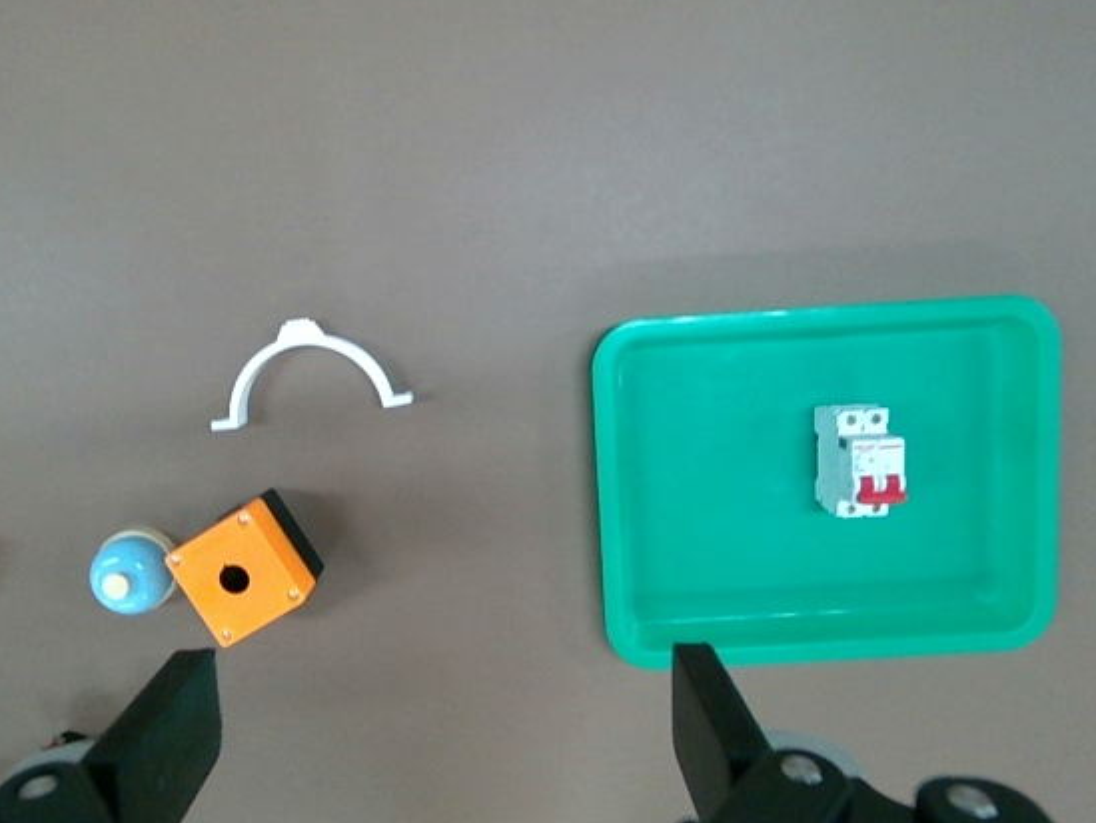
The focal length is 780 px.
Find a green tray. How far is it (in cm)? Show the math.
Pixel: (723, 554)
Edges: (600, 494), (1056, 470)
Apparent span = √((1056 - 600)² + (494 - 470)²) = 457 px
Real span ≈ 33.1 cm
Distance from the camera = focal length × real span / apparent span = 780 × 33.1 / 457 = 56.5 cm
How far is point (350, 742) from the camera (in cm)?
62.4
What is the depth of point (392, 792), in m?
0.628
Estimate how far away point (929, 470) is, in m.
0.585
